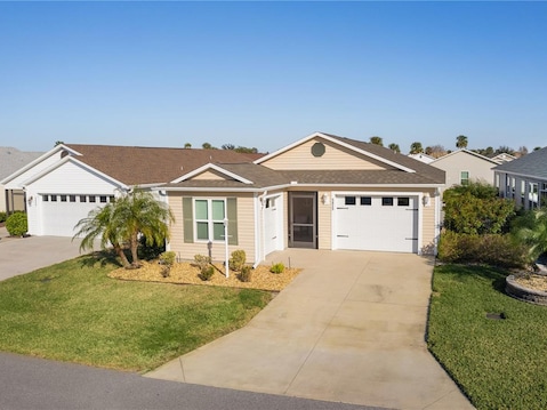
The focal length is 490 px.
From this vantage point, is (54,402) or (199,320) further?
(199,320)

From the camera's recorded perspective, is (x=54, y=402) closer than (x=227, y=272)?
Yes

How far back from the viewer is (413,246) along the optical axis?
57.1ft

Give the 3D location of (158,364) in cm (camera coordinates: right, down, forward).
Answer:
(-206, 286, 890)

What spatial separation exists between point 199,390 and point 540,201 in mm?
17795

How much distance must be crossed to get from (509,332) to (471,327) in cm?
73

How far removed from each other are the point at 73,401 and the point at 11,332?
4136 millimetres

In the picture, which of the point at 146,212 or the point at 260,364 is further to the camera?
the point at 146,212

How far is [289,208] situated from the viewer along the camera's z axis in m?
18.9

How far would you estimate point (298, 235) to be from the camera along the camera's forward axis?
18949 mm

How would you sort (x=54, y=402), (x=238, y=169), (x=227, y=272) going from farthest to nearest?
(x=238, y=169) > (x=227, y=272) > (x=54, y=402)

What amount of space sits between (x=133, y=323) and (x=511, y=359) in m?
7.74

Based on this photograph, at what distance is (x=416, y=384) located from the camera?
7.83 meters

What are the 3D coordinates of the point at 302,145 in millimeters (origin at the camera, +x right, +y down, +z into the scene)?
(1152, -2390, 19834)

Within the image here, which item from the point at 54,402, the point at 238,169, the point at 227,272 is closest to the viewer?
the point at 54,402

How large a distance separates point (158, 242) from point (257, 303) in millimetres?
4933

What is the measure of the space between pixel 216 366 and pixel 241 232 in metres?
7.60

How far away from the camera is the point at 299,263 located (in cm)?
1626

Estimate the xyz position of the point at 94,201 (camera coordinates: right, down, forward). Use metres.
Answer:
(-8.30, -0.16, 23.13)

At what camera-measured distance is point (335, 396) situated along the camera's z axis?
7.54 meters

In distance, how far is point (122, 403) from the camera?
748cm

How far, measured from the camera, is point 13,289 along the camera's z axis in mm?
14348

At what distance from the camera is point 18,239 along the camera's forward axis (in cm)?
2342
